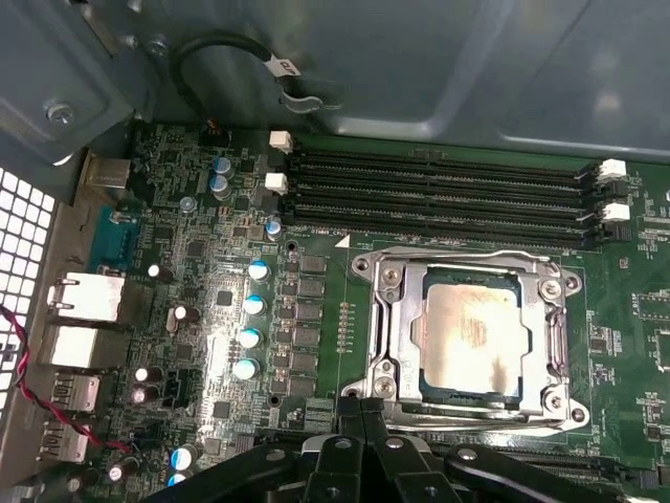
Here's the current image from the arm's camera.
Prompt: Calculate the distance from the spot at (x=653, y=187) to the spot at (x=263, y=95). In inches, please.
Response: 7.4 inches

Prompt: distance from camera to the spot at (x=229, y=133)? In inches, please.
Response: 7.9 inches

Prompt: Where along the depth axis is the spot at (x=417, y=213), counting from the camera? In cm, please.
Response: 19.0 centimeters

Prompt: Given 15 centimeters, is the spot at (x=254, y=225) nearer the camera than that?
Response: no

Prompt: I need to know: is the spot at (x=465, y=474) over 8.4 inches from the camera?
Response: no

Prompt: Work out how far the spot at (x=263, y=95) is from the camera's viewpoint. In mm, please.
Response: 178 millimeters

